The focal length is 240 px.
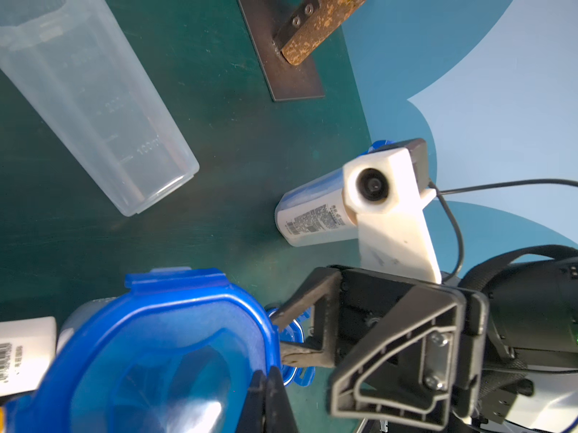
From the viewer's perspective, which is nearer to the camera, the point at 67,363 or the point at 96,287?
the point at 67,363

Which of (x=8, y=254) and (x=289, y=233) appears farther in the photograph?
(x=289, y=233)

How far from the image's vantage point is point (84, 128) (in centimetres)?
12.8

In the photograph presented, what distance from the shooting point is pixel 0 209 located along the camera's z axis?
5.30 inches

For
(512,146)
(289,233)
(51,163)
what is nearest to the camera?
(51,163)

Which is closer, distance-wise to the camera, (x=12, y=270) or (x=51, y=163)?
(x=12, y=270)

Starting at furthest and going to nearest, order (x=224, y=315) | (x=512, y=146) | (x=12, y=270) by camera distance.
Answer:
(x=512, y=146), (x=12, y=270), (x=224, y=315)

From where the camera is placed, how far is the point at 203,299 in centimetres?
8.9

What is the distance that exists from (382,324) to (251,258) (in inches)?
6.71

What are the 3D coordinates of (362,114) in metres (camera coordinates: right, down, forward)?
(0.146, -0.190, 0.524)

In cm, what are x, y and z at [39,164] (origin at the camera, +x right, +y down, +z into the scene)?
(-17.1, -3.4, 15.2)

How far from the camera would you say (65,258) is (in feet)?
0.50

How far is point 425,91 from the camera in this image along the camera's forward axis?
1.715ft

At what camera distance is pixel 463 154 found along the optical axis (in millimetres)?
515

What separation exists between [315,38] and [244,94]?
0.440ft

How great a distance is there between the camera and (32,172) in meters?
0.15

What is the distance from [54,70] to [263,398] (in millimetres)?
179

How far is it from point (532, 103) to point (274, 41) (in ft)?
1.40

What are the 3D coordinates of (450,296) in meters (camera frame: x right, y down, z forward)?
(0.079, 0.037, 0.126)

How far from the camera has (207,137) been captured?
251 millimetres

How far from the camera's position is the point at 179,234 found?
21.3 centimetres

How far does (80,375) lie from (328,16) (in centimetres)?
39.5

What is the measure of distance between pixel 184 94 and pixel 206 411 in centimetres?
25.0
